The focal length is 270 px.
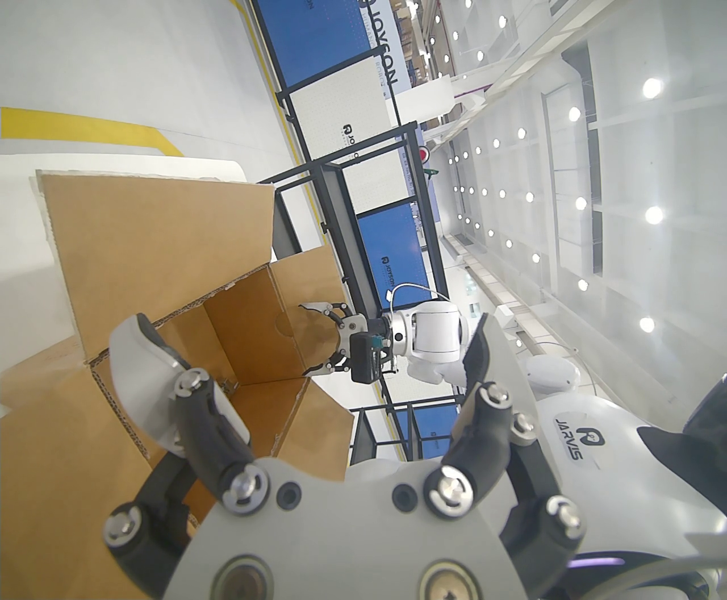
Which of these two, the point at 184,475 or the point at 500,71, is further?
the point at 500,71

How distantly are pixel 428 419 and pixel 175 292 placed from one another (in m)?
3.349

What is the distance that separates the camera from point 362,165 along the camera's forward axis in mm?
2802

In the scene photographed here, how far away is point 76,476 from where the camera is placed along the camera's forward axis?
0.146m

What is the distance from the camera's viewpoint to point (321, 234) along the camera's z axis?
321.4 cm

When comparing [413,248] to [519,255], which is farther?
[519,255]

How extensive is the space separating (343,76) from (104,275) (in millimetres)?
3189

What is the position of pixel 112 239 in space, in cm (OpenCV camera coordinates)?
(-15.9, -4.4, 17.6)

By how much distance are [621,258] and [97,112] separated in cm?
568.3

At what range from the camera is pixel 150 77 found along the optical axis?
123.6cm

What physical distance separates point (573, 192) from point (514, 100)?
1917 millimetres

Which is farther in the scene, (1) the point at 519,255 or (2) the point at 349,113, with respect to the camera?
(1) the point at 519,255

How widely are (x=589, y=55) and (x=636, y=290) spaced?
322.4 cm

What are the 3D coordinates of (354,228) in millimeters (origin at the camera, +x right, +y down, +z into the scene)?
(35, -367, 1308)

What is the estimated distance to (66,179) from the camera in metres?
0.142

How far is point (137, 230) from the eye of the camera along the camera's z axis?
0.634 ft

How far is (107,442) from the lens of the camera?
0.172 meters

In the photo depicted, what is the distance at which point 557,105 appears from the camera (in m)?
3.777

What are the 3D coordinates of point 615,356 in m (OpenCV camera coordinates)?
(4.121, 0.795, 3.935)

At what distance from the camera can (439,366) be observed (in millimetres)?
484

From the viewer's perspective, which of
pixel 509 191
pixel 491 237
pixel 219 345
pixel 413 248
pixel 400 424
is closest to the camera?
pixel 219 345

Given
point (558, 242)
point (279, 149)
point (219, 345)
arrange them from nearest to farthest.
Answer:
point (219, 345) < point (279, 149) < point (558, 242)

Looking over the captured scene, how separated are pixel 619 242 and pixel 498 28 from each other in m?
3.735
